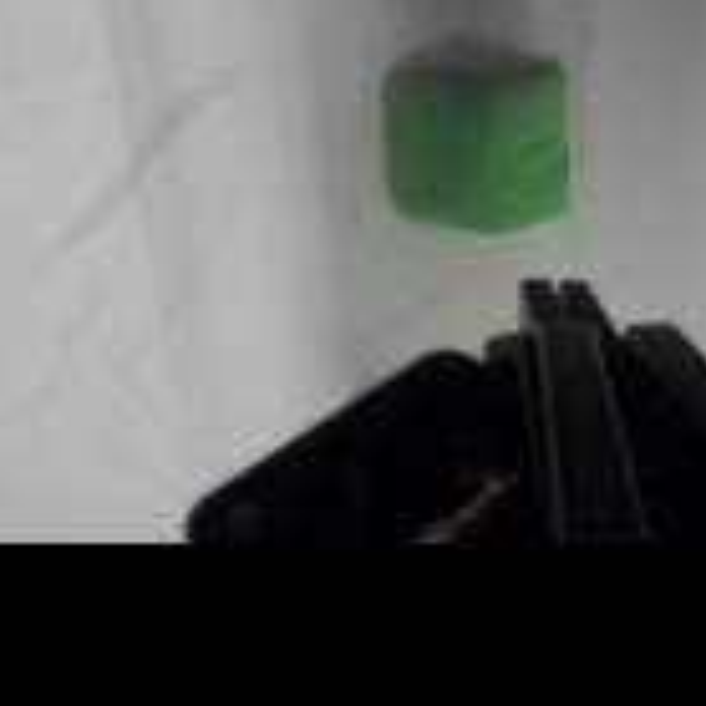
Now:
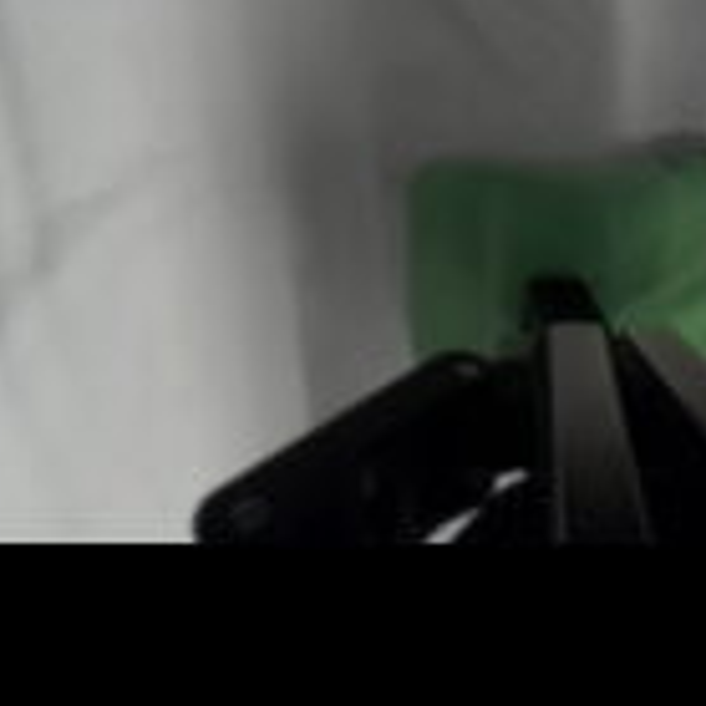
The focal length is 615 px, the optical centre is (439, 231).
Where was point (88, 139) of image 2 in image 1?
[193, 59]
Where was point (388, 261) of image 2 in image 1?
[366, 137]
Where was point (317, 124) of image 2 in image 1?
[325, 54]
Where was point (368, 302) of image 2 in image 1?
[353, 162]
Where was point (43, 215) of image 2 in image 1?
[165, 103]
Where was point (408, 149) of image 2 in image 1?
[378, 70]
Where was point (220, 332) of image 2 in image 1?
[266, 177]
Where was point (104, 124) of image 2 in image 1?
[202, 50]
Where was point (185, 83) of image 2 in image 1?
[250, 27]
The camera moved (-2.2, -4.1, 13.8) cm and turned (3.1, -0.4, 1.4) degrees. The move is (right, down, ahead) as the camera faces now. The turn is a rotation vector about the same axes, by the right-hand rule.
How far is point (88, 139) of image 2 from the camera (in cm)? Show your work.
Match in image 1: (193, 59)
Lens distortion: small
With the camera's turn undone = (193, 59) rotated by (-3.1, 0.4, -1.4) degrees = (198, 101)
Disparity in x = 198 - 88 = 110 px
Pixels from centre = 198 - 439 = -241 px
Depth = (focal length * move right - pixels from centre * move ahead) / disparity = (615 * (-2.2) - (-241) * 13.8) / 110 = (-1353 - (-3325.8)) / 110 = 1972.8 / 110 = 17.9 cm
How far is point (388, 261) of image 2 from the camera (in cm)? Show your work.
Match in image 1: (366, 137)
Lens distortion: small
With the camera's turn undone = (366, 137) rotated by (-3.1, 0.4, -1.4) degrees = (369, 173)
Disparity in y = 173 - 261 = -88 px
Pixels from centre = 173 - 231 = -58 px
Depth = (focal length * move down - pixels from centre * move ahead) / disparity = (615 * (-4.1) - (-58) * 13.8) / (-88) = (-2521.5 - (-800.4)) / (-88) = -1721.1 / (-88) = 19.6 cm
